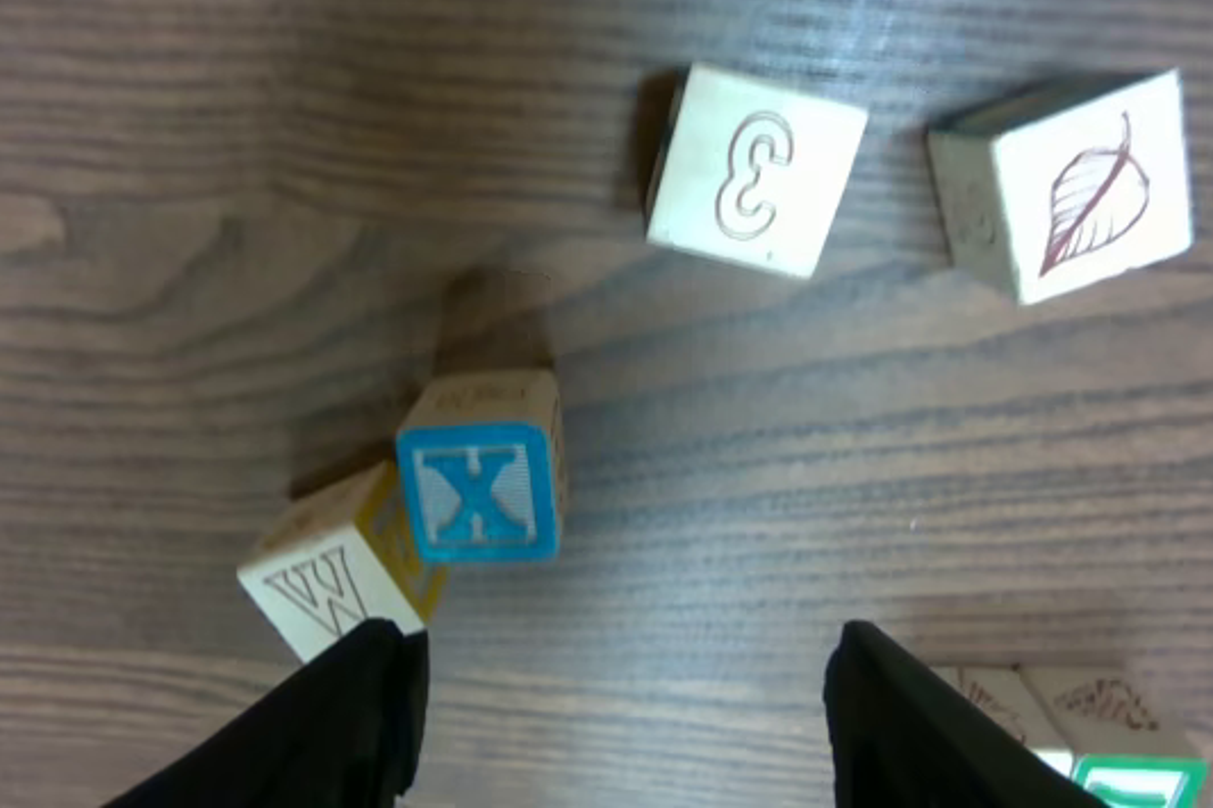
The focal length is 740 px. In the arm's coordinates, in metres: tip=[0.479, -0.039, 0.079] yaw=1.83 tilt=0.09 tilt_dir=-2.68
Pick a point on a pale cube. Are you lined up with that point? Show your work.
Pale cube: pixel (481, 451)
Going straight down, the gripper lands at: (605, 416)
Error right in the picture ≈ -0.023 m
Error up in the picture ≈ 0.005 m (as if seen from straight overhead; perspective puts the point's pixel below the landing spot)
Picture right, in the arm's axes = (cos(yaw), sin(yaw)) = (cos(1.83), sin(1.83)) = (-0.256, 0.967)
Picture up, in the arm's axes = (-sin(yaw), cos(yaw)) = (-0.967, -0.256)
Move = error right * picture right + error up * picture up = -0.023 * (-0.256, 0.967) + 0.005 * (-0.967, -0.256) = (0.001, -0.024) m
Target = tip + move = (0.479, -0.039) + (0.001, -0.024) = (0.480, -0.063) m
Distance to move = sqrt(0.001^2 + (-0.024)^2) = 0.024 m
Lined up (within 0.02 m)? 0.024 >= 0.02, so no
